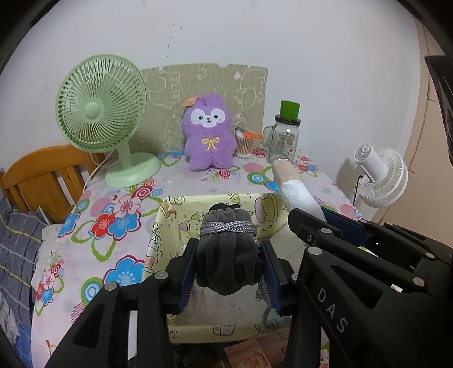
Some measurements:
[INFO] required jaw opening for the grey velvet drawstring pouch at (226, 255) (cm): 3.7
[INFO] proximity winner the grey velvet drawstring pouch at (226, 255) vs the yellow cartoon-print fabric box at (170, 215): grey velvet drawstring pouch
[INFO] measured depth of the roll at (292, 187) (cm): 14.9
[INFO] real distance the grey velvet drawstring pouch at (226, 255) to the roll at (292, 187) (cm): 8.8
